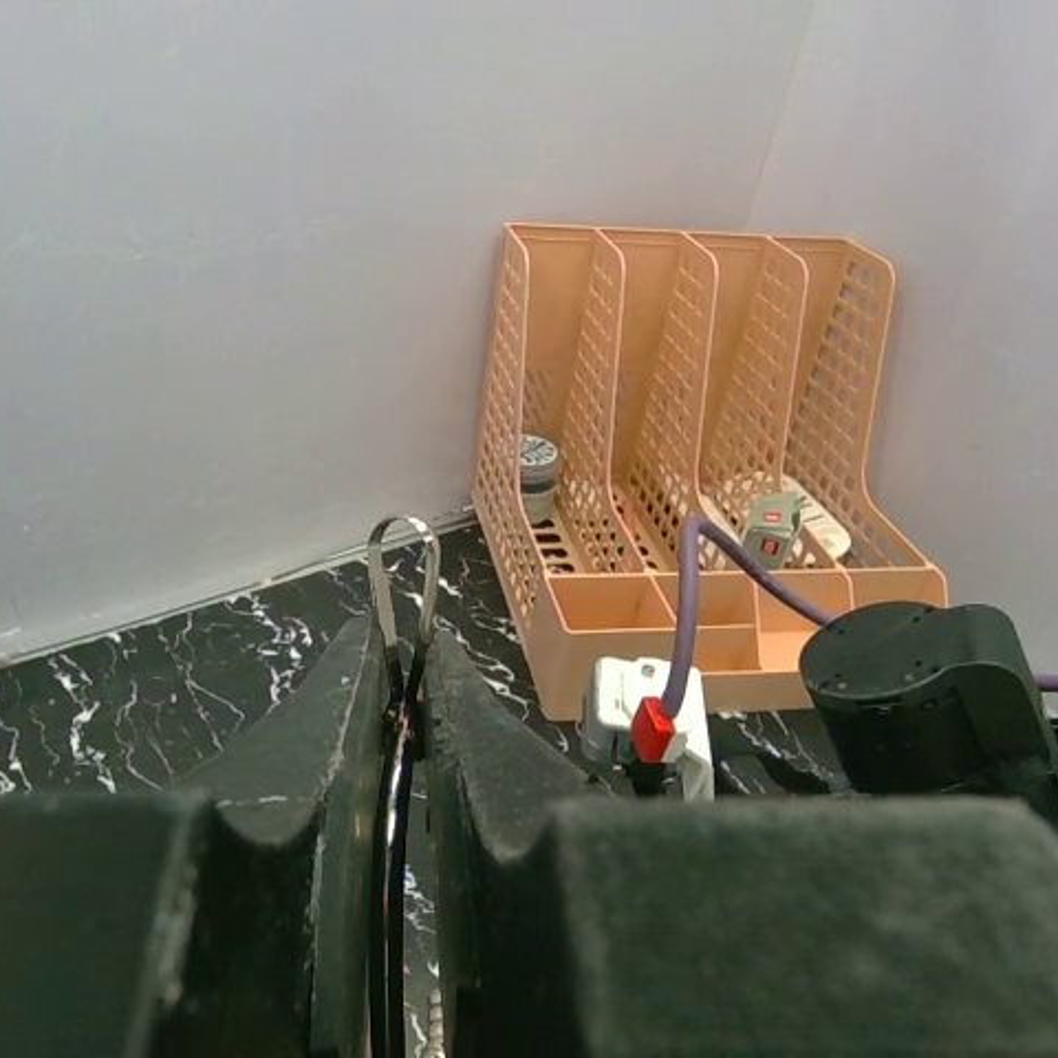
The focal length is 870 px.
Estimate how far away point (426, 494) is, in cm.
84.9
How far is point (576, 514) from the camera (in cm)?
81.8
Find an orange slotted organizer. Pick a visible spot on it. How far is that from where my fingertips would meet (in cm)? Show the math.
Where the fingertips would meet: pixel (403, 645), depth ≈ 14.9 cm
Orange slotted organizer: pixel (697, 373), depth ≈ 74.5 cm
Forward = object depth - fingertip depth = 74.5 - 14.9 = 59.6 cm
Right of the fingertips ≈ 24.7 cm
Down from the fingertips ≈ -15.8 cm
Total distance = sqrt(forward^2 + right^2 + down^2) = sqrt(59.6^2 + 24.7^2 + (-15.8)^2) = 66.4 cm
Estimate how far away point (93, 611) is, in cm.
69.6
